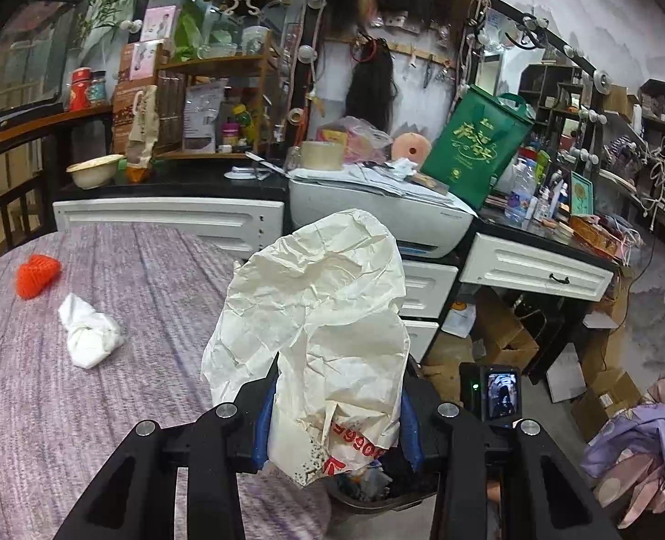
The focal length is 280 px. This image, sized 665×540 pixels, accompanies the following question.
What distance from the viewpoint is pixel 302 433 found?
0.083m

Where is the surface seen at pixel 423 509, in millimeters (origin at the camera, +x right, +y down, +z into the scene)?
(281, 744, 609)

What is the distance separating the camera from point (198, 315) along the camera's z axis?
276mm

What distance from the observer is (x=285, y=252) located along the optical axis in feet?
0.457

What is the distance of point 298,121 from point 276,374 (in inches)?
34.71

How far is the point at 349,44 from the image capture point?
0.720m

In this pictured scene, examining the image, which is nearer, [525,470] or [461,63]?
[525,470]

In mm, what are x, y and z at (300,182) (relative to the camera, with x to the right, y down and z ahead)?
(-65, -179, 559)

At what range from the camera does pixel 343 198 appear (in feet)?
1.844

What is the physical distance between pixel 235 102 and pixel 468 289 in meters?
1.103

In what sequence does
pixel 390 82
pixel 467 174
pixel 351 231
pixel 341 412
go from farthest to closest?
pixel 390 82 > pixel 467 174 > pixel 351 231 > pixel 341 412

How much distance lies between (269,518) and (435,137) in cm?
109.2

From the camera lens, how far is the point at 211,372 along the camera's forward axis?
0.135 metres

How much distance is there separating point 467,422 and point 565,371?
65.56 inches

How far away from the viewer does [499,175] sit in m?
0.650

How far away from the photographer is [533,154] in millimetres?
844

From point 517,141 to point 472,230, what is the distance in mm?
282

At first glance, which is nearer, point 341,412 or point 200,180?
point 341,412

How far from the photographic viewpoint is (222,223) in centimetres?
61.3

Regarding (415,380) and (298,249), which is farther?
(298,249)

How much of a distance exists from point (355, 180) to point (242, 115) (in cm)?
47.9

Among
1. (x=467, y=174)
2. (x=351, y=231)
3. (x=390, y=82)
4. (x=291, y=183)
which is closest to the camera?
(x=351, y=231)

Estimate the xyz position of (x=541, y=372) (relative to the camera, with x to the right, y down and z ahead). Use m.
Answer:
(1.044, 0.498, 1.057)
